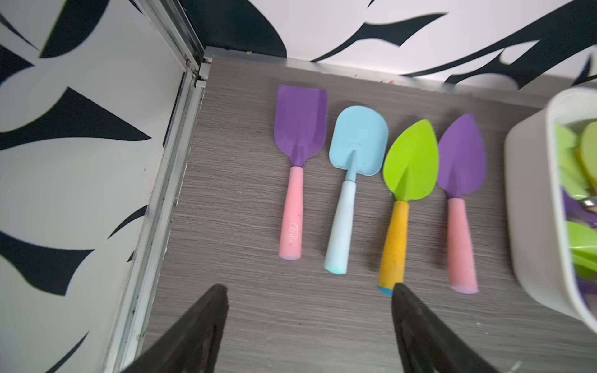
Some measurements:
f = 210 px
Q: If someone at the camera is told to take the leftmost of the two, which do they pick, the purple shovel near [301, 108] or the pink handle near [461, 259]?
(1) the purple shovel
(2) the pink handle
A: 1
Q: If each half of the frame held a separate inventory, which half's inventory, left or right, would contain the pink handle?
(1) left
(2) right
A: 2
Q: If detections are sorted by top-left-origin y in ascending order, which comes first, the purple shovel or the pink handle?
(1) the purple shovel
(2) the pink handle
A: 1
